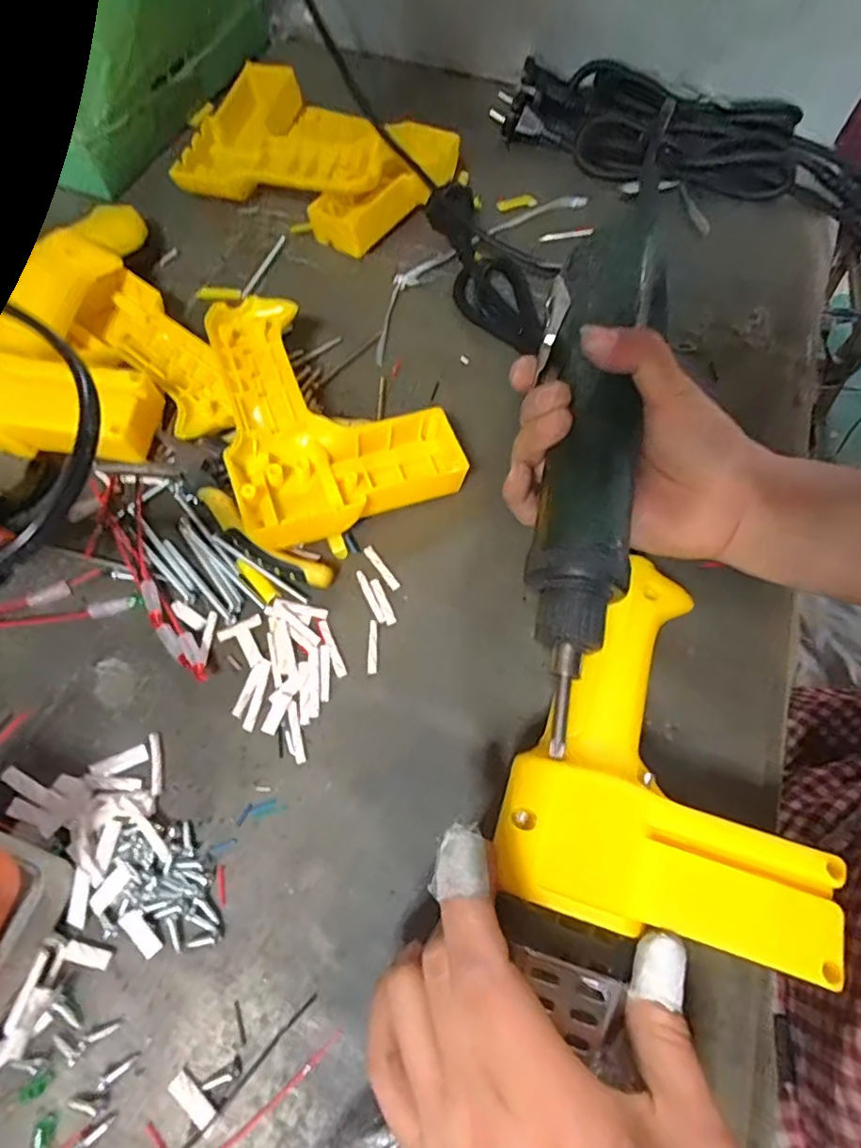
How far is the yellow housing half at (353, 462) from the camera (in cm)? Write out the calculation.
Endpoints: (224, 456), (467, 457)
Real span ≈ 13.7 cm
Apparent span = √((467 - 224)² + (457 - 456)²) = 243 px
Focal length ≈ 570 px
Depth = focal length × real span / apparent span = 570 × 13.7 / 243 = 32.1 cm
